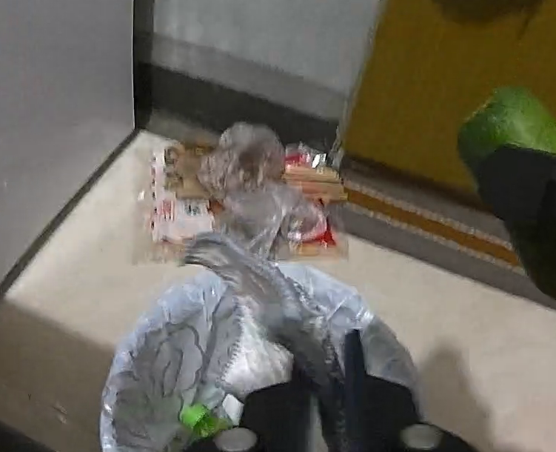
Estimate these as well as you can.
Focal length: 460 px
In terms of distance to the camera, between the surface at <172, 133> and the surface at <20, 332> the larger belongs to the surface at <172, 133>.
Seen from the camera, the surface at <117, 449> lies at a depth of 0.290 m.
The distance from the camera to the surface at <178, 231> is 0.754 m.
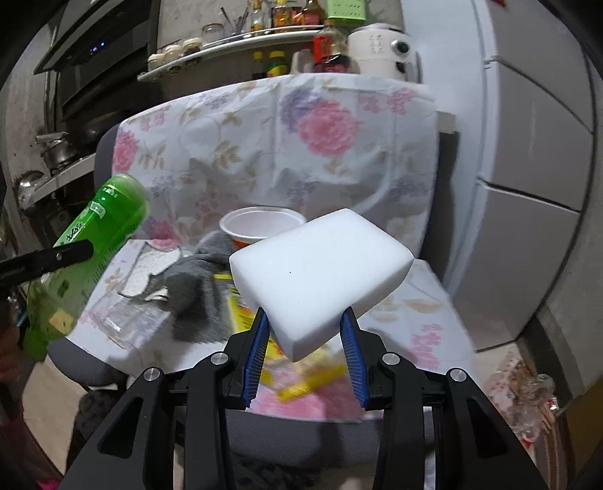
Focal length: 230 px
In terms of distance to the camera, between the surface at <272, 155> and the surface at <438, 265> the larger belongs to the surface at <438, 265>.
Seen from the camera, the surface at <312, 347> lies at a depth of 0.114 m.
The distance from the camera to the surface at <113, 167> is 0.423 m.
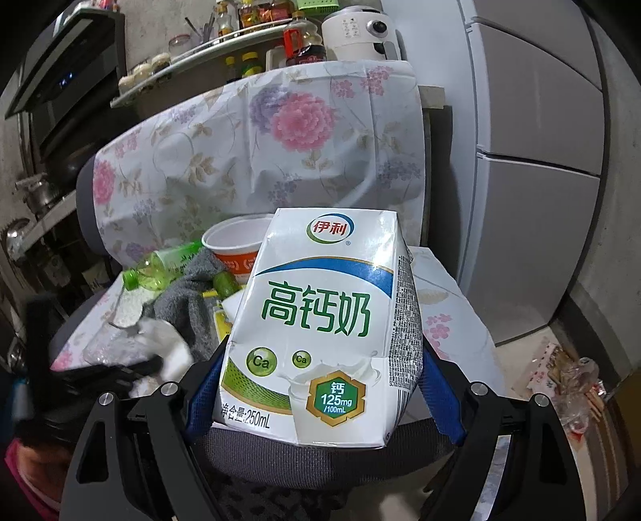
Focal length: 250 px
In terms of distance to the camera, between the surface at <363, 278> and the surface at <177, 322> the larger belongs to the surface at <177, 322>.
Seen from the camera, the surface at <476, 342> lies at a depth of 0.219 m.
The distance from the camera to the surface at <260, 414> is 0.075 m.
